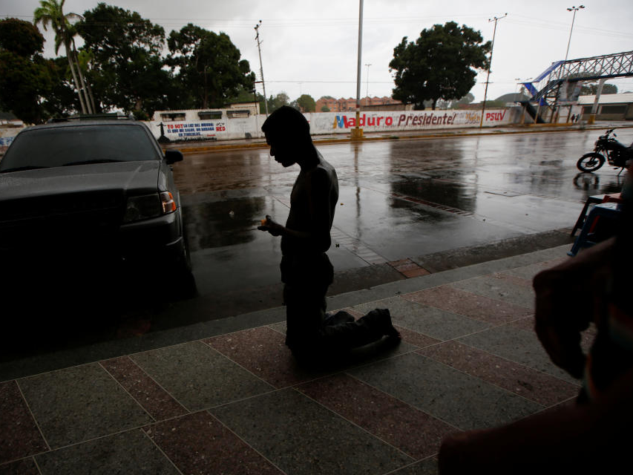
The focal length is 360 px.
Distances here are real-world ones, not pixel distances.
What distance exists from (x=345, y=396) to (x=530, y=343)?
56.9 inches

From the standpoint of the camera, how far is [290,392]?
7.16ft

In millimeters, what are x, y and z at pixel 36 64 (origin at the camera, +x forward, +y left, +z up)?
(31379, 25042, 15426)

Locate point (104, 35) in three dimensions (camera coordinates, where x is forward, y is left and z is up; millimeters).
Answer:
(39274, 23638, 22486)

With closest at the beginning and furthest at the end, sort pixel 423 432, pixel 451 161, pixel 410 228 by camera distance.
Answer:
pixel 423 432 < pixel 410 228 < pixel 451 161

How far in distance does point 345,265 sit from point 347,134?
1119 inches

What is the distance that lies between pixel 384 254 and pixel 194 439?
10.6 feet

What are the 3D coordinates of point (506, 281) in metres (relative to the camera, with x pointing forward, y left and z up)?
(3.63, -1.88, -0.44)

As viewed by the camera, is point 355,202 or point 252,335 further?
point 355,202

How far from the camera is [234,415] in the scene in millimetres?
2011

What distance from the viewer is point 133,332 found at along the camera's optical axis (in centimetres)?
291

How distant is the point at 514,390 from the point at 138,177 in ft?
11.0

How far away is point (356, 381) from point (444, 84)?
50207mm

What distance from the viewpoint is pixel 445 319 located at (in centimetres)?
296

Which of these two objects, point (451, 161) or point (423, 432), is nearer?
point (423, 432)

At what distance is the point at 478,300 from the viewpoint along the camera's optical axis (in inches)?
129

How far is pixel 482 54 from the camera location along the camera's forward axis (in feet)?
150

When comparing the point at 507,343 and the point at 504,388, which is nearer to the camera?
the point at 504,388

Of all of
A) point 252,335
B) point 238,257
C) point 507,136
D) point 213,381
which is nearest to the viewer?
point 213,381

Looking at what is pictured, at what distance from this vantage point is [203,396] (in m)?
2.17

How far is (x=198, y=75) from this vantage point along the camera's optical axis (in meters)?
39.8

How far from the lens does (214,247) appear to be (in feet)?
16.3

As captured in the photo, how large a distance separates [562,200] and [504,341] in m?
6.08
